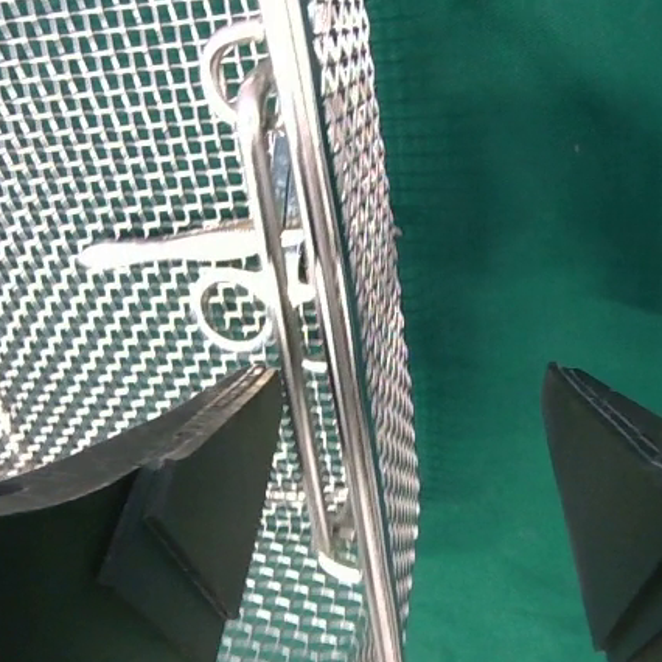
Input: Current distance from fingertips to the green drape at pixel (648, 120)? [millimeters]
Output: about 85 mm
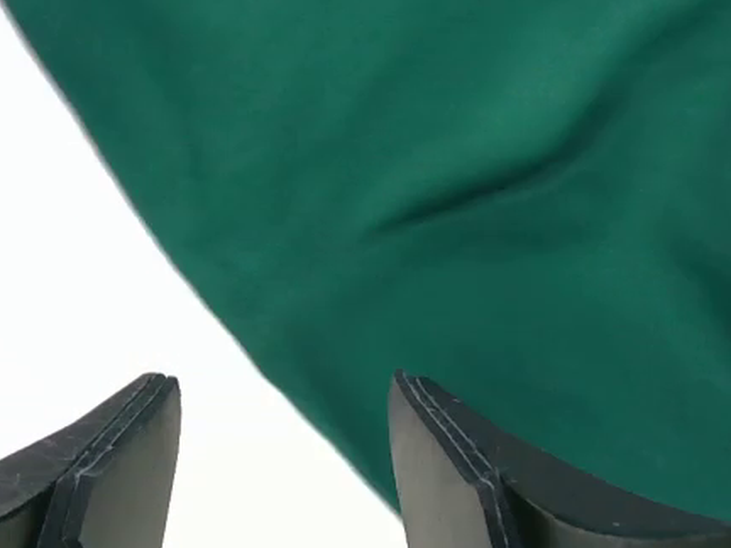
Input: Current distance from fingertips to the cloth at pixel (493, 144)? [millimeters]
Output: about 102 mm
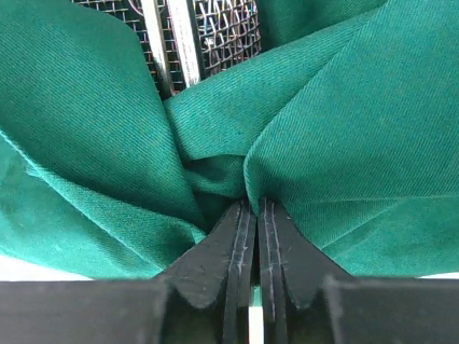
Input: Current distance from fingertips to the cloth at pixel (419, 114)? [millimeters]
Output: about 64 mm
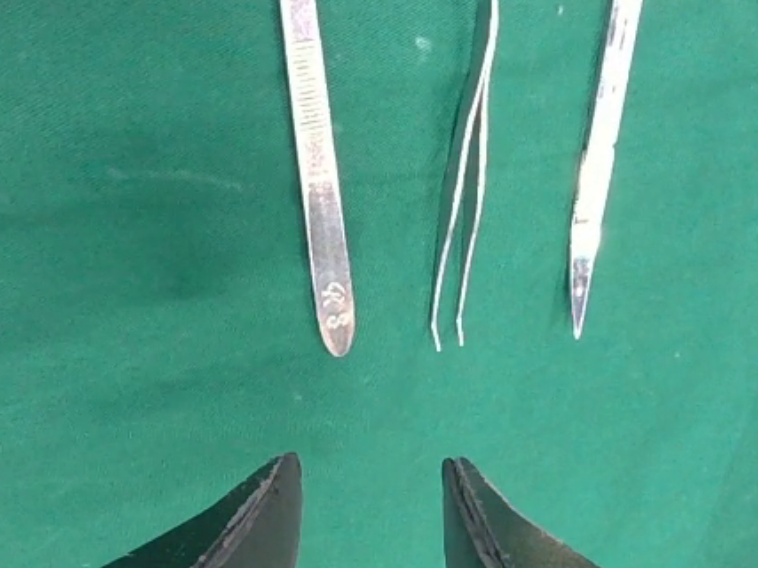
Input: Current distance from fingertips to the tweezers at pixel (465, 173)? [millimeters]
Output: about 95 mm
